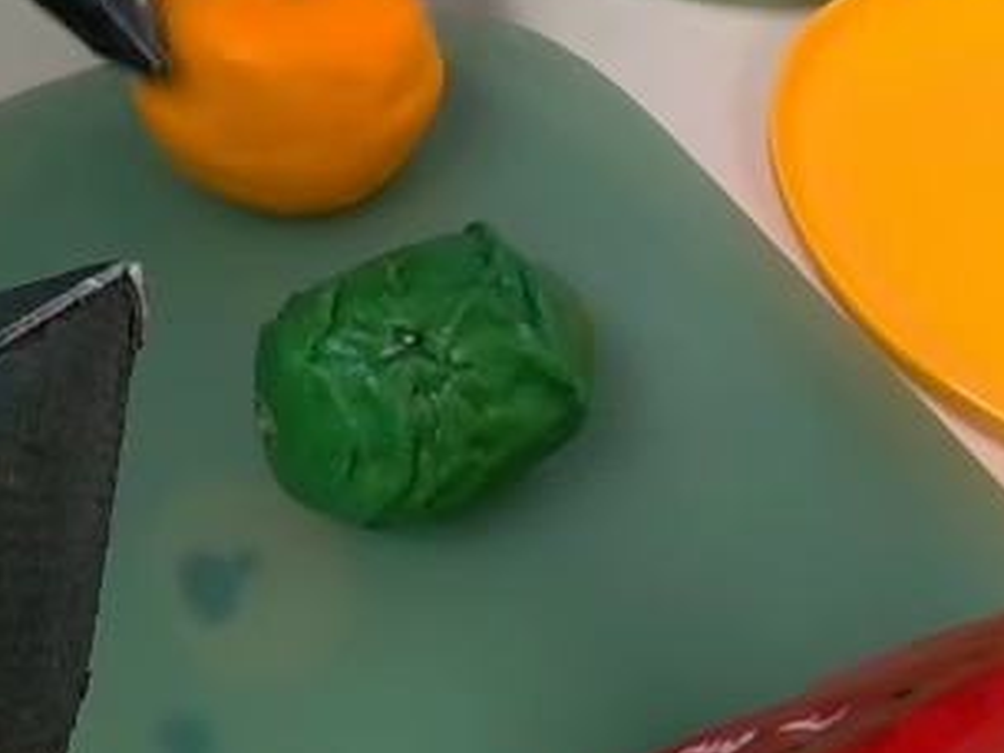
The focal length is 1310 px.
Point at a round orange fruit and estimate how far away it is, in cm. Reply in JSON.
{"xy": [295, 100], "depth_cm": 28.5}
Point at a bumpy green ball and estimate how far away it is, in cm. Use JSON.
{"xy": [427, 374], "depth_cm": 23.9}
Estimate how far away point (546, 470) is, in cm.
27.8
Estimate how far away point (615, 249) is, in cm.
32.3
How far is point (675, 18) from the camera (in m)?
0.40
